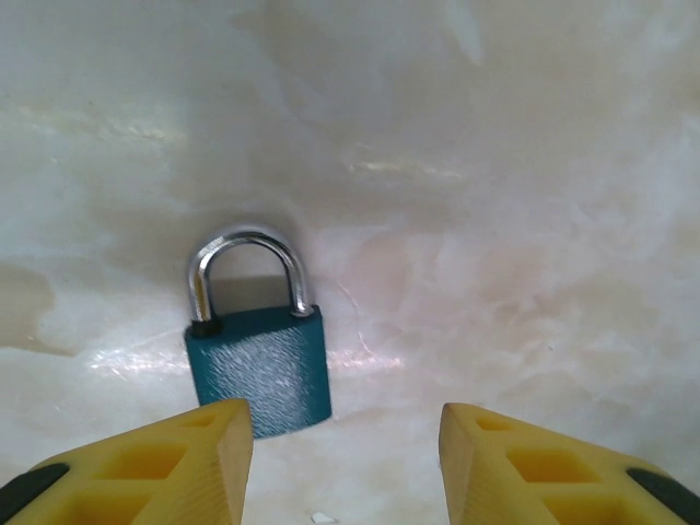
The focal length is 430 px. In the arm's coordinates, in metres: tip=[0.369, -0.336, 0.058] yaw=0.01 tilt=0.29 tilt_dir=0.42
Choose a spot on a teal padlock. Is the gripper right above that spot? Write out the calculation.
Teal padlock: pixel (259, 373)
Where the gripper would land: (318, 355)
Error right in the image ≈ -0.017 m
Error up in the image ≈ -0.003 m
Image right, in the arm's axes = (cos(yaw), sin(yaw)) = (cos(0.01), sin(0.01)) = (1.000, 0.010)
Image up, in the arm's axes = (-sin(yaw), cos(yaw)) = (-0.010, 1.000)
Move = error right × image right + error up × image up = -0.017 × (1.000, 0.010) + (-0.003) × (-0.010, 1.000) = (-0.017, -0.003) m
New position = tip + move = (0.369, -0.336) + (-0.017, -0.003) = (0.352, -0.339) m
Distance to move = √((-0.017)² + (-0.003)²) = 0.017 m
Lined up (within 0.02 m)? 0.017 < 0.02, so yes
